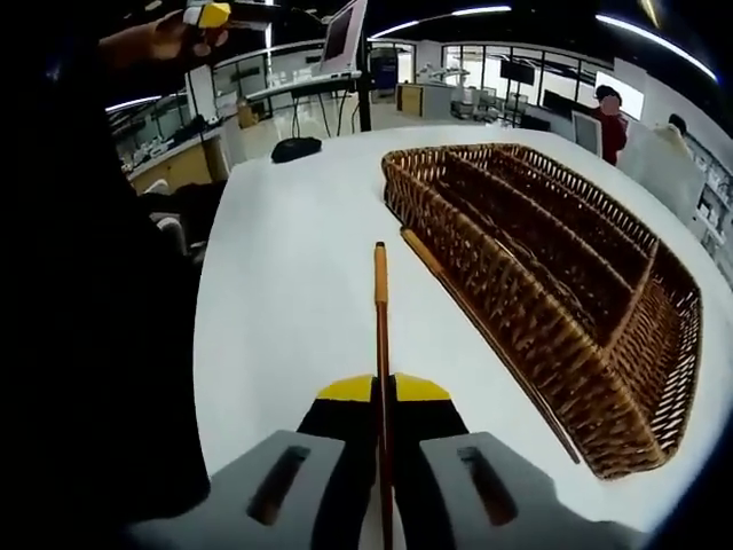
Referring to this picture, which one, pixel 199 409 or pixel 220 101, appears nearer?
pixel 199 409

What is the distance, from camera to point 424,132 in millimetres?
503

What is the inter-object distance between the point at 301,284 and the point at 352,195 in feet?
0.472

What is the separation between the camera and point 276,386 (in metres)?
0.121

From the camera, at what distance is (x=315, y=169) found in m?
0.352

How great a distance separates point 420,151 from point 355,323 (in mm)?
203

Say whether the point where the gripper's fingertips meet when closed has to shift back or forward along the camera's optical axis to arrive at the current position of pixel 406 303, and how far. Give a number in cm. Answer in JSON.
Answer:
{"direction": "forward", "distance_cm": 3.7}

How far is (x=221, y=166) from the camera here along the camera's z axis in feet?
5.169

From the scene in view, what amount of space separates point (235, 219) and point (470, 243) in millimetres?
266

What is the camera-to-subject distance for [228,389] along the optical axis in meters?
0.116

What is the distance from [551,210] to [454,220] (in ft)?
0.565

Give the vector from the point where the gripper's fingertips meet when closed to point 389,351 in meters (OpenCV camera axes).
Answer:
(-0.005, -0.005, 0.011)

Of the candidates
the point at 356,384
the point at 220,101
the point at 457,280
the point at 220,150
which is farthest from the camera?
the point at 220,101

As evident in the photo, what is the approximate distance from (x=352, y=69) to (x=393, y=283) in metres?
0.535

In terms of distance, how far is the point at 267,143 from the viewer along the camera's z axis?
3.244 m

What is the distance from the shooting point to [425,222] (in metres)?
0.191

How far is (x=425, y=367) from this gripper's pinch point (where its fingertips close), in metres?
0.016

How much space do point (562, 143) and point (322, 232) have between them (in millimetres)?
909

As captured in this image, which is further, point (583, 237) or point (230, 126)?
point (230, 126)

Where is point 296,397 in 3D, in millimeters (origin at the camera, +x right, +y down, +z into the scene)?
(-47, 74, 117)

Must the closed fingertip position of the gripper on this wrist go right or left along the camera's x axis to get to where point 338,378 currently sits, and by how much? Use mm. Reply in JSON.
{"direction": "left", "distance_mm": 34}

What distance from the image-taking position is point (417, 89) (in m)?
3.902

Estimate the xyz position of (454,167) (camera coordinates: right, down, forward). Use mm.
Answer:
(86, -114, 251)

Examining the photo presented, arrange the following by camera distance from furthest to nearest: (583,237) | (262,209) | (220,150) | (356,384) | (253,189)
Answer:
1. (220,150)
2. (253,189)
3. (262,209)
4. (583,237)
5. (356,384)

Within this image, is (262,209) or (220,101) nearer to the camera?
(262,209)

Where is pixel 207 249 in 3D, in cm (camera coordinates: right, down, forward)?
(-19.2, -2.0, 22.1)

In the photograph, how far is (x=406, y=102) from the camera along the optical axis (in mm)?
4372
